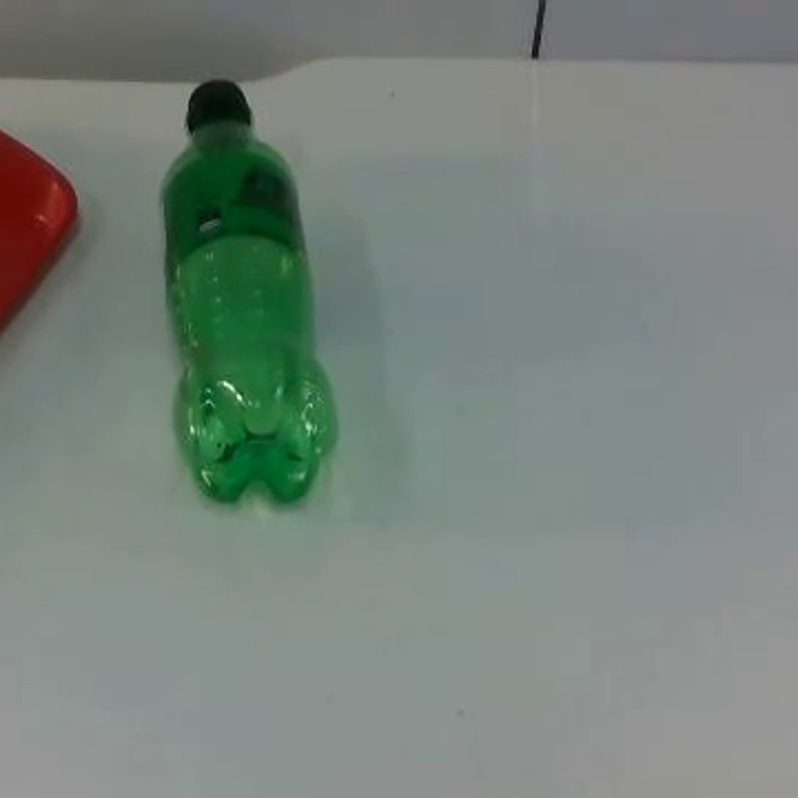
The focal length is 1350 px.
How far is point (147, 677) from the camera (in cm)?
46.3
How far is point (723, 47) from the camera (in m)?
0.700
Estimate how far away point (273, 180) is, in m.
0.554
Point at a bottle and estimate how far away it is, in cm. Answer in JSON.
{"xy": [251, 397], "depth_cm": 47.8}
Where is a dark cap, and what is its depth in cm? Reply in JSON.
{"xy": [218, 100], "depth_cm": 62.1}
